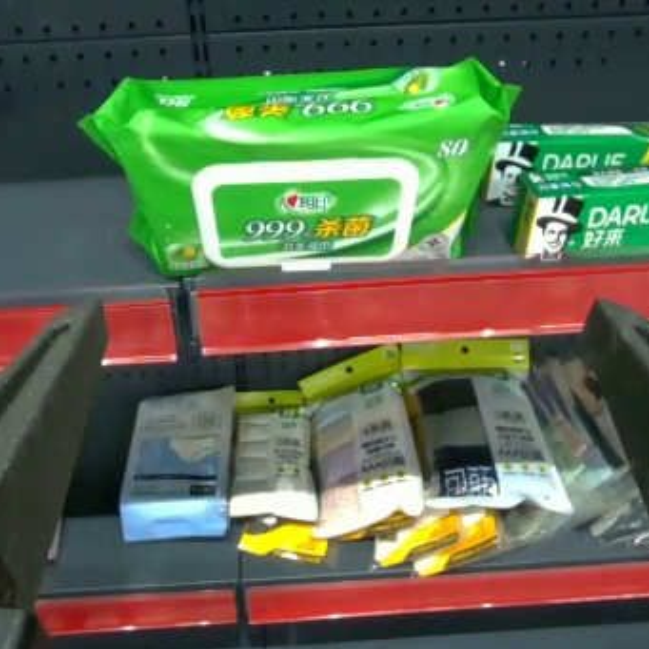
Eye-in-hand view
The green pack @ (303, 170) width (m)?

0.104 m

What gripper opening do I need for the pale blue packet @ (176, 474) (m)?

0.117 m

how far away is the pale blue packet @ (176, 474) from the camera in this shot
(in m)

0.723 m

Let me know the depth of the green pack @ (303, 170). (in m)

0.311 m

